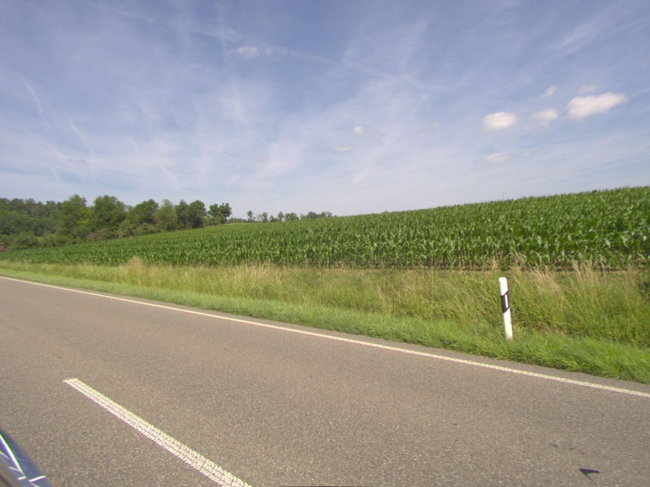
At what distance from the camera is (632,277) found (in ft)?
26.2

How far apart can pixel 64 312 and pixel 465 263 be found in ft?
35.9

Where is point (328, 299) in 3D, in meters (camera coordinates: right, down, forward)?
(0.09, 1.32, 9.83)

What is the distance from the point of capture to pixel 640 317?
640 cm

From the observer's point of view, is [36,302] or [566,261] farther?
[36,302]

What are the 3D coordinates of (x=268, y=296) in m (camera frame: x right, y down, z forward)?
(-1.56, 1.41, 11.20)

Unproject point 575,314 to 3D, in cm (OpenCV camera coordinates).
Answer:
(437, 120, 707)

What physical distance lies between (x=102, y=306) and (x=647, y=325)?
12016mm

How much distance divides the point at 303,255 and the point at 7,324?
30.1 feet

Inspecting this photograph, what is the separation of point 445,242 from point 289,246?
22.0 ft

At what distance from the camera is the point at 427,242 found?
49.9ft

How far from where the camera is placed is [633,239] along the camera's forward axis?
8.91 m

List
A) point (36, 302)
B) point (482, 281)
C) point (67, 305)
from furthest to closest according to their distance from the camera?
point (36, 302), point (67, 305), point (482, 281)

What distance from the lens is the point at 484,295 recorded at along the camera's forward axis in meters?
8.25

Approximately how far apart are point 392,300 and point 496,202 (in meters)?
22.5

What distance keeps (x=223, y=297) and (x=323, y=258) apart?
11.9ft

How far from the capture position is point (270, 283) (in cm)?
1125

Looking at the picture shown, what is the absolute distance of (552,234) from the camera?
33.8 feet

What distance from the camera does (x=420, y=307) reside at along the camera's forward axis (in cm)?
834

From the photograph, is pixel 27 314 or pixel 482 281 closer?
pixel 482 281

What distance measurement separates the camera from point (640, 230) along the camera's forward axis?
8.99 meters

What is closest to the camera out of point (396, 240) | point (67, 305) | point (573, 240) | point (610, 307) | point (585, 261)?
point (610, 307)

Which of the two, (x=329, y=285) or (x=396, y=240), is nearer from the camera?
(x=329, y=285)
